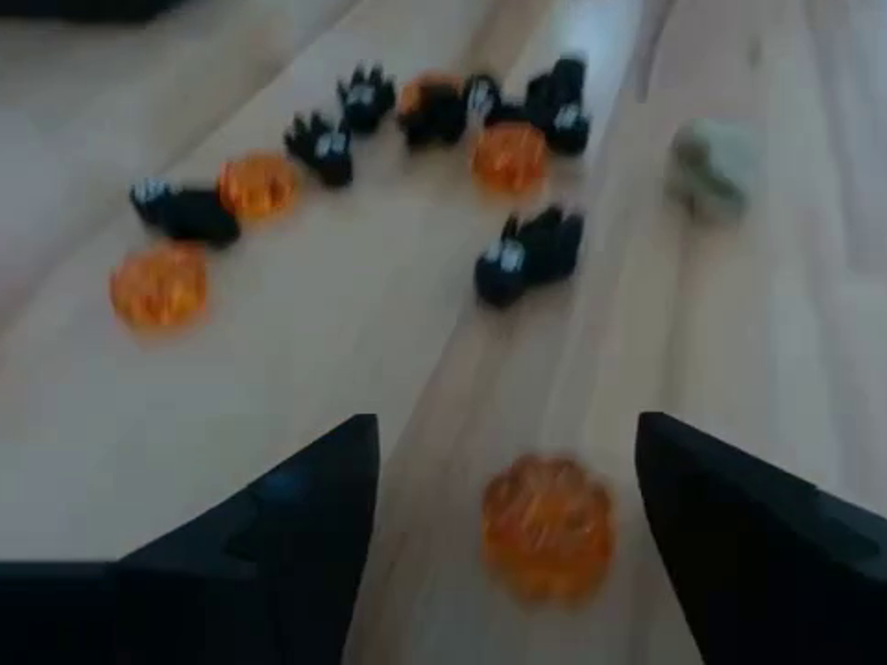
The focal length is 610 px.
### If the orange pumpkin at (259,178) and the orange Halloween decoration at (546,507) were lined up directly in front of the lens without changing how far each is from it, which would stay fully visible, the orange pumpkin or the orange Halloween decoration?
the orange Halloween decoration

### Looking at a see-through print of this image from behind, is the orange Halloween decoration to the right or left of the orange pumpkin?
left

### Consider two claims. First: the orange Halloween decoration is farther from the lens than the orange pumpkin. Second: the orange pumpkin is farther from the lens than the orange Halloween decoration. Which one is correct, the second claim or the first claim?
the second claim

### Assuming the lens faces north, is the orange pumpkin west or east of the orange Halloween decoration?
west

